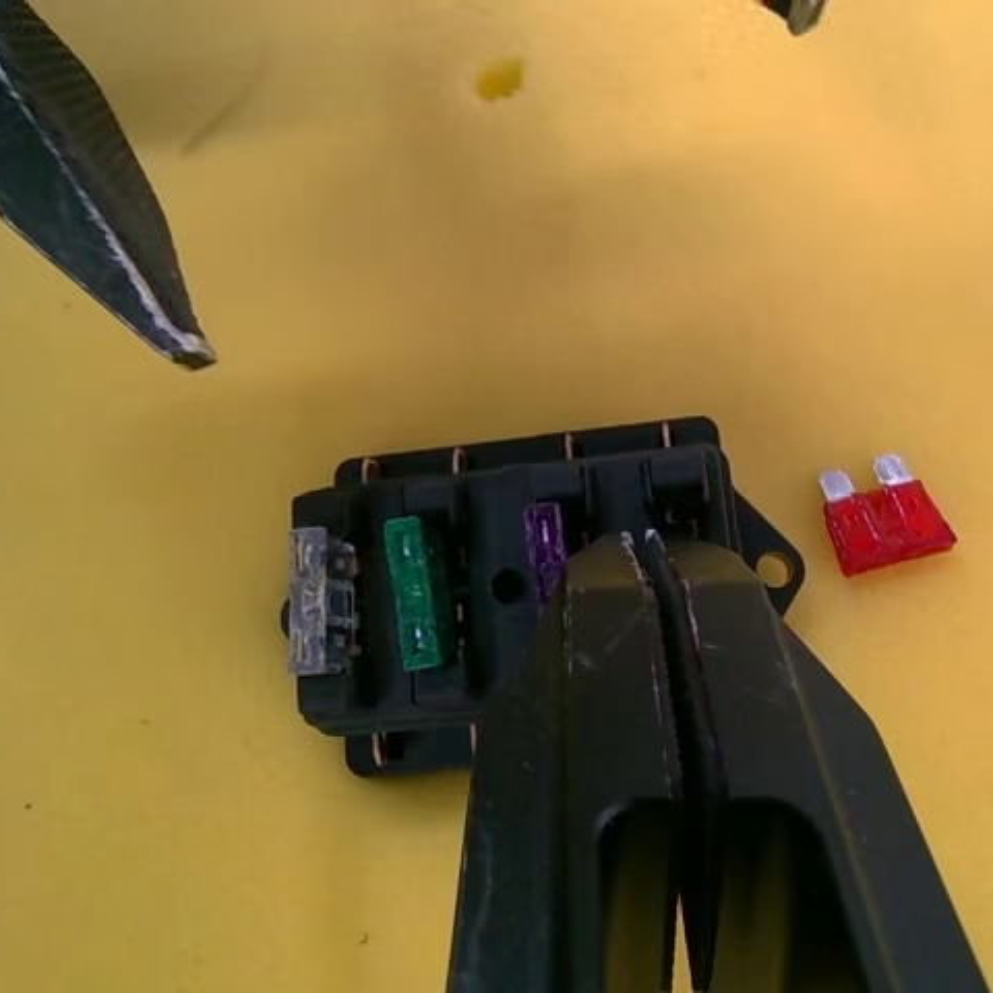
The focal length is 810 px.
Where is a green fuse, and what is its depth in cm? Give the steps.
Position in the image: (414, 559)
Edge pixels: (409, 518), (431, 668)
Span in the image = sqrt((431 - 409)^2 + (668 - 518)^2) = 152 px
Actual span: about 2.3 cm
Distance = focal length * actual span / span in the image = 810 * 2.3 / 152 = 12.3 cm
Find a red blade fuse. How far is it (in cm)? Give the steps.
Position in the image: (888, 526)
Edge pixels: (826, 527), (930, 499)
Span in the image = sqrt((930 - 826)^2 + (527 - 499)^2) = 108 px
Actual span: about 1.8 cm
Distance = focal length * actual span / span in the image = 810 * 1.8 / 108 = 13.5 cm
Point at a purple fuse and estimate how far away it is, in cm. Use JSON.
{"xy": [543, 522], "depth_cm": 12.8}
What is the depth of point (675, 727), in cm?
6.6
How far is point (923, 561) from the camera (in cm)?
13.2
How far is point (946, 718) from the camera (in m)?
0.12
